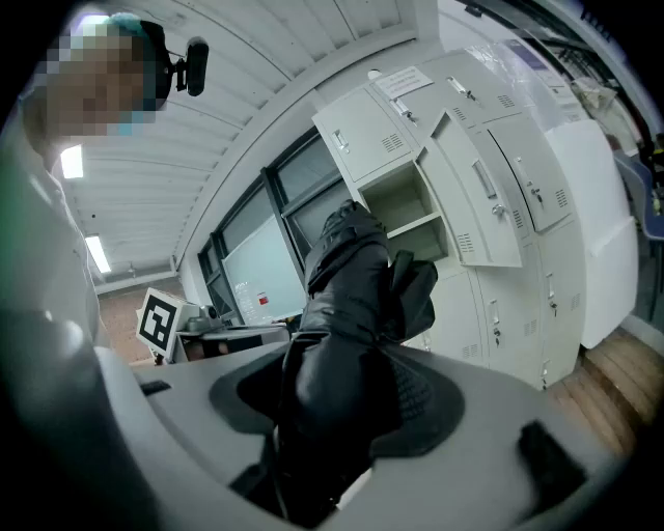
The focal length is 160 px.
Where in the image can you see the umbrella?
[354,311]

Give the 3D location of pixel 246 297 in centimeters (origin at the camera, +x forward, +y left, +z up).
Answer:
(125.0, 76.0, -28.2)

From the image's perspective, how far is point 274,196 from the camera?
5.496ft

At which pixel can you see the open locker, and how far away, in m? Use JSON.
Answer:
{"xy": [409, 212], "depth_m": 0.868}

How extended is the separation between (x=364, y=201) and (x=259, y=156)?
1.76m

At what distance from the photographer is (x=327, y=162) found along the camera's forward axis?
1.51 metres

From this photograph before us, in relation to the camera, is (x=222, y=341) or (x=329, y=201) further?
(x=329, y=201)

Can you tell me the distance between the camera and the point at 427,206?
0.70 meters

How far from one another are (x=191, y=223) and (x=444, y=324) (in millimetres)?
3594

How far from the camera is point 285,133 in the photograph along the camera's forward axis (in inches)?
54.92

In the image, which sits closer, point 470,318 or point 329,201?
point 470,318

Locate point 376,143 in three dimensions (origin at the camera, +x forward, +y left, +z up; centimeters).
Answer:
(51.9, -16.9, 48.2)

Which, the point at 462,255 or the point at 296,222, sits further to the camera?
the point at 296,222

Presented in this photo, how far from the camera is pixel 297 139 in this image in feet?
4.97

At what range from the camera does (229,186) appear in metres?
1.82

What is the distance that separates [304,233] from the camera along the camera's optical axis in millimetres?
1725

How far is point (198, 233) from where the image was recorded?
2.48 meters

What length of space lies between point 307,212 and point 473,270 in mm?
1564

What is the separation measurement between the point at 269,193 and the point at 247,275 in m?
1.28
